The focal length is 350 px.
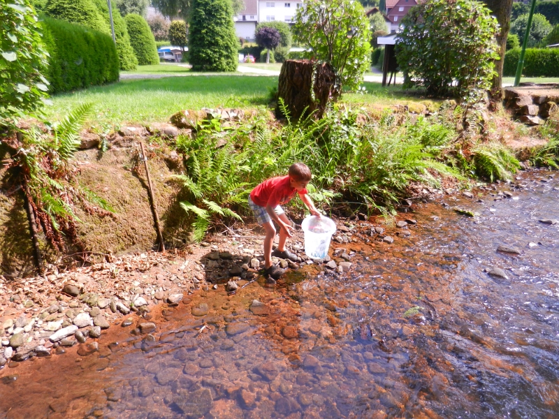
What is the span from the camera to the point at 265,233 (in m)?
4.79

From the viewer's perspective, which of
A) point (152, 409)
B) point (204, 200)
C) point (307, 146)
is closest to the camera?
point (152, 409)

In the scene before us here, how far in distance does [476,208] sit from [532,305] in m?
2.75

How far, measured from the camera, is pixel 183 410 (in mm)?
2459

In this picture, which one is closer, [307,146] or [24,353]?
[24,353]

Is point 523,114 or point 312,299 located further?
point 523,114

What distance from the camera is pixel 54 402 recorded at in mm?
2469

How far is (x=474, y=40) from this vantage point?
303 inches

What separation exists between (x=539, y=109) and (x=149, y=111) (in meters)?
10.1

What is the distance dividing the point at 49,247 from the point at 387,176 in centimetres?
472

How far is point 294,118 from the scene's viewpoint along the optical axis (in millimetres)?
5875

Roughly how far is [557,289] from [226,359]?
3.49 m

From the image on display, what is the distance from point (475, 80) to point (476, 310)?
6683mm

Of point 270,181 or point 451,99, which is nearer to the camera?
point 270,181

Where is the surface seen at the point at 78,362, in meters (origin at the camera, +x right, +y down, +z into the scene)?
(-1.60, 1.22, 2.82)

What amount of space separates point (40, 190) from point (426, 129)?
240 inches

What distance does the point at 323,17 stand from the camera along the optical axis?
704 centimetres

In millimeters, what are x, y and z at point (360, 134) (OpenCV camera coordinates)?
(1334, -1231, 5812)

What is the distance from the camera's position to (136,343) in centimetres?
302

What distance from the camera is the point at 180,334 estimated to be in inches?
123

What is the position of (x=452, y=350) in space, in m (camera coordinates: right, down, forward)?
(1.44, 1.18, 2.95)

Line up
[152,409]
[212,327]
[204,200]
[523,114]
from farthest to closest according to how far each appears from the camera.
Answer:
1. [523,114]
2. [204,200]
3. [212,327]
4. [152,409]

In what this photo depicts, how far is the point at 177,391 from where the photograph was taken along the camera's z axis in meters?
2.59
